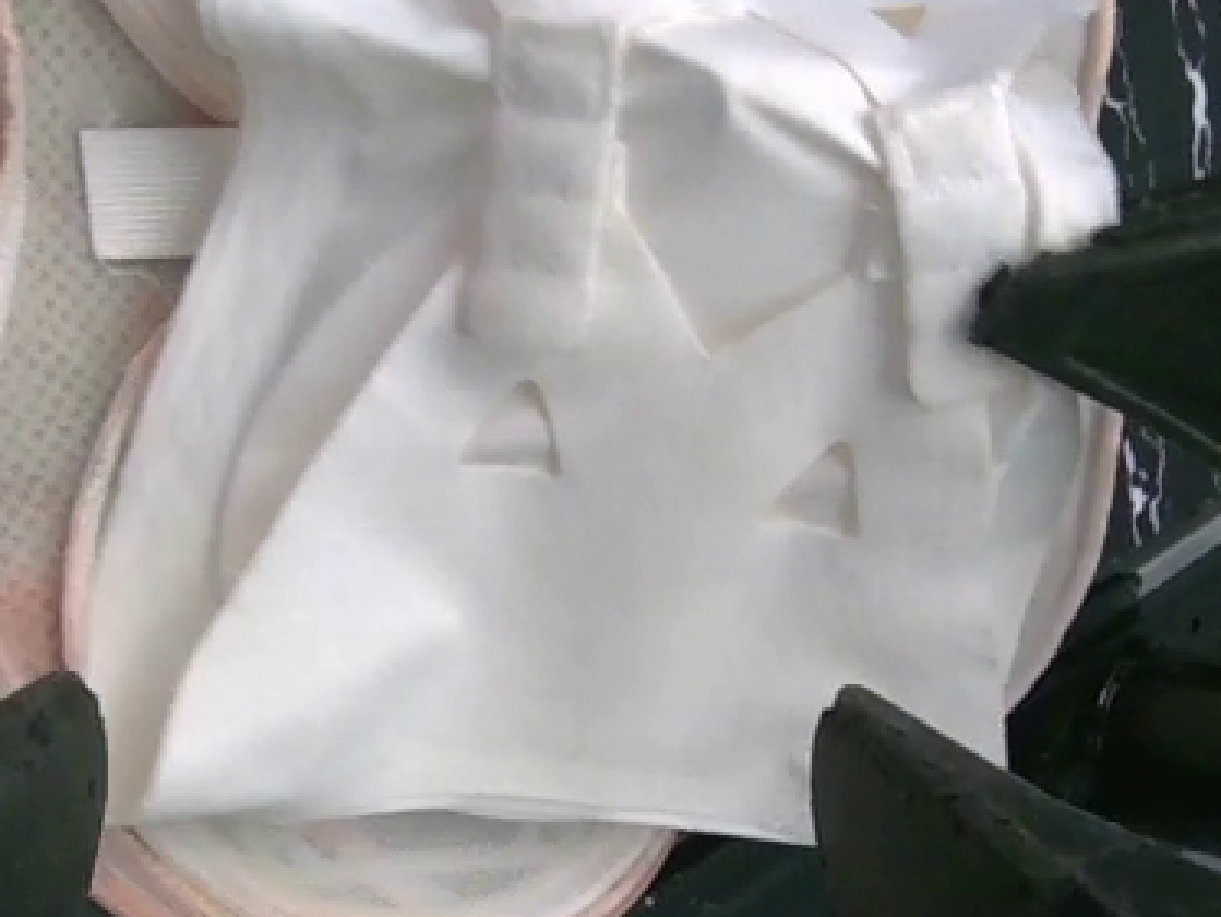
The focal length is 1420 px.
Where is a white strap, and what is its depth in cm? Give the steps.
Location: (158, 168)
Opposite edges: (86, 196), (220, 196)
Apparent size = 220 - 86 = 134 px
True size ~ 2.2 cm
Distance from the camera = focal length * true size / apparent size = 1420 * 2.2 / 134 = 23.3 cm
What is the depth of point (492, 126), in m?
0.203
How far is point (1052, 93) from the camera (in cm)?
20.7
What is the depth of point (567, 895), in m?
0.307
